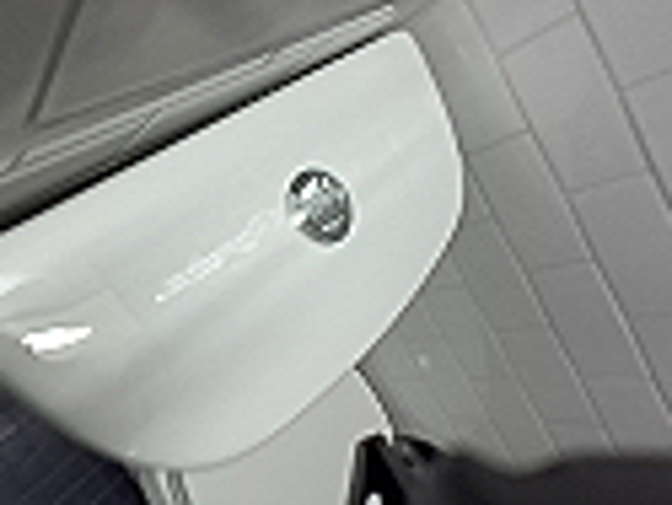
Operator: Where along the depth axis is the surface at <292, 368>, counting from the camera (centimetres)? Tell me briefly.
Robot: Depth: 33.0 cm.
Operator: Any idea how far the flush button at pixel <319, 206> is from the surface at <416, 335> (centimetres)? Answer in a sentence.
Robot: It's about 43.1 cm.
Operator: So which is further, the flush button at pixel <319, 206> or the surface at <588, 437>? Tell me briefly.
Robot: Looks like the surface at <588, 437>.
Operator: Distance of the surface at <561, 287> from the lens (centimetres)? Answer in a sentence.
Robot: I'd estimate 57.1 cm.
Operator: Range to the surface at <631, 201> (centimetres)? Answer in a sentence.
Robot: It's 48.7 cm away.
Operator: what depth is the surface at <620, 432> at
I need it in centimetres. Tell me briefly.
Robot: Somewhere near 62.3 cm.
